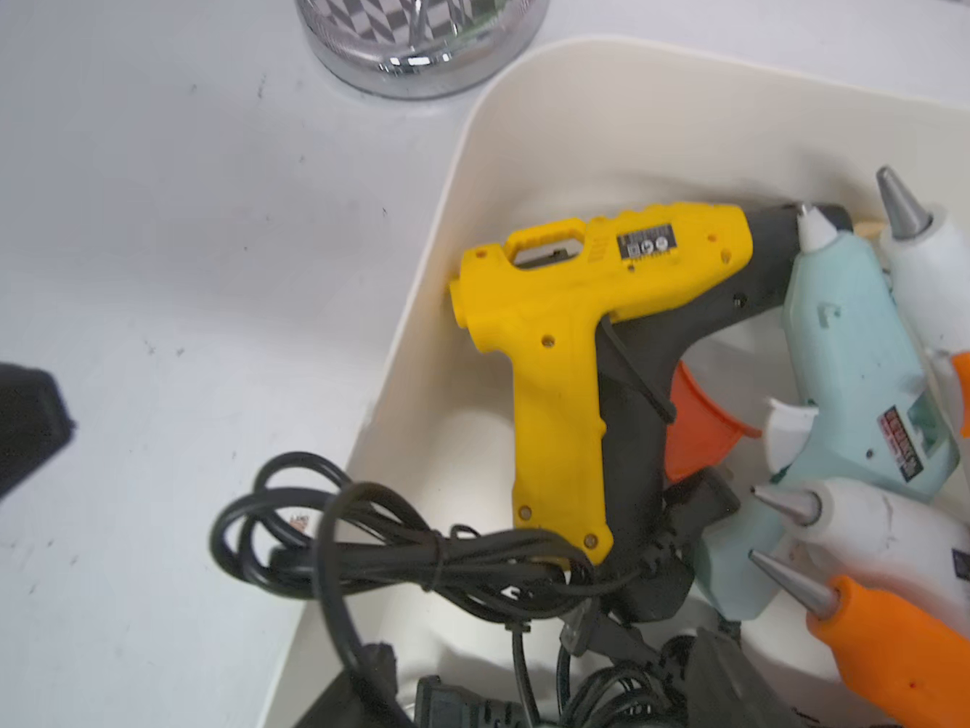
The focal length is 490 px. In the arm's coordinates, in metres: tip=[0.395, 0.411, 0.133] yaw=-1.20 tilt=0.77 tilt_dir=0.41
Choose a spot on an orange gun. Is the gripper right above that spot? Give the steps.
Orange gun: pixel (947, 678)
Spot straight below the gripper: (510, 587)
Gap right in the image ≈ 0.117 m
Gap up in the image ≈ -0.013 m
Image right, in the arm's axes = (cos(yaw), sin(yaw)) = (cos(-1.20), sin(-1.20)) = (0.362, -0.932)
Image up, in the arm's axes = (-sin(yaw), cos(yaw)) = (0.932, 0.362)
Move = gap right · image right + gap up · image up = 0.117 · (0.362, -0.932) + (-0.013) · (0.932, 0.362) = (0.030, -0.114) m
New position = tip + move = (0.395, 0.411) + (0.030, -0.114) = (0.425, 0.297) m
Length of the move = √(0.030² + (-0.114)²) = 0.118 m
Lined up (within 0.02 m)? 0.118 ≥ 0.02, so no
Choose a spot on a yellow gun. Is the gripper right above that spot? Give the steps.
Yellow gun: pixel (571, 344)
Spot straight below the gripper: (510, 587)
Gap right in the image ≈ 0.021 m
Gap up in the image ≈ 0.078 m
Image right, in the arm's axes = (cos(yaw), sin(yaw)) = (cos(-1.20), sin(-1.20)) = (0.362, -0.932)
Image up, in the arm's axes = (-sin(yaw), cos(yaw)) = (0.932, 0.362)
Move = gap right · image right + gap up · image up = 0.021 · (0.362, -0.932) + 0.078 · (0.932, 0.362) = (0.080, 0.009) m
New position = tip + move = (0.395, 0.411) + (0.080, 0.009) = (0.475, 0.420) m
Length of the move = √(0.080² + 0.009²) = 0.081 m
Lined up (within 0.02 m)? 0.081 ≥ 0.02, so no
